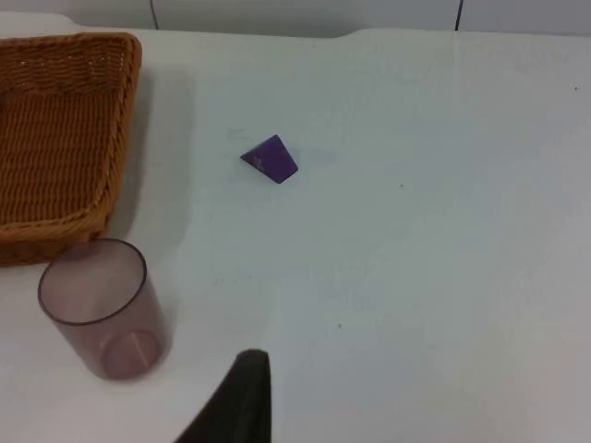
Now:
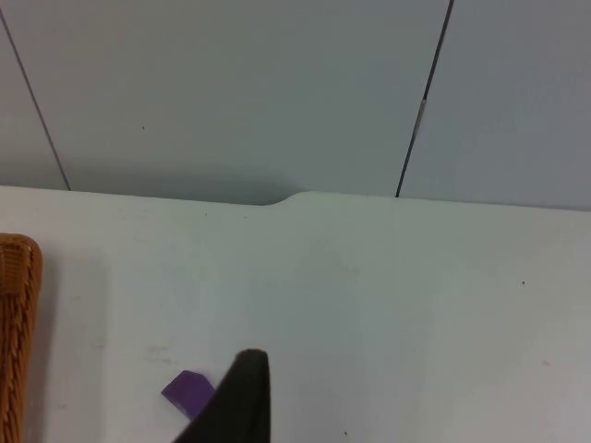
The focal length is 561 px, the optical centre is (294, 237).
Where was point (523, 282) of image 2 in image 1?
[577, 88]
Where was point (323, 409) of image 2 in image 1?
[382, 170]
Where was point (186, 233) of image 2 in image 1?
[260, 57]
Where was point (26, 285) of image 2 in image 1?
[128, 67]
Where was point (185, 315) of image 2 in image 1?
[260, 110]
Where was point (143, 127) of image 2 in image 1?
out of view
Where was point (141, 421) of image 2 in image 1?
[223, 174]
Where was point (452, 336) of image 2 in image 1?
[506, 124]
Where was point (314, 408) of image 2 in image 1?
[373, 169]
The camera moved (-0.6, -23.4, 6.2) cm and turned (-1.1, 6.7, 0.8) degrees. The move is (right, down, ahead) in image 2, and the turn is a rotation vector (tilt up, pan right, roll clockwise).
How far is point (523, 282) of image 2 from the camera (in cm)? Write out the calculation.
In image 1: (577, 88)
Lens distortion: small
Corrected for the turn = (577, 88) rotated by (1.1, -6.7, -0.8) degrees = (498, 81)
Shift in y = 81 - 282 = -201 px
Pixels from centre = 81 - 237 = -156 px
Depth = (focal length · move down - pixels from centre · move ahead) / shift = (561 · (-23.4) - (-156) · 6.2) / (-201) = (-13127.4 - (-967.2)) / (-201) = -12160.2 / (-201) = 60.5 cm
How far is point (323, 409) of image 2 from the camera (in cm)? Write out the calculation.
In image 1: (382, 170)
Lens distortion: small
Corrected for the turn = (382, 170) rotated by (1.1, -6.7, -0.8) degrees = (315, 159)
Shift in y = 159 - 409 = -250 px
Pixels from centre = 159 - 237 = -78 px
Depth = (focal length · move down - pixels from centre · move ahead) / shift = (561 · (-23.4) - (-78) · 6.2) / (-250) = (-13127.4 - (-483.6)) / (-250) = -12643.8 / (-250) = 50.6 cm
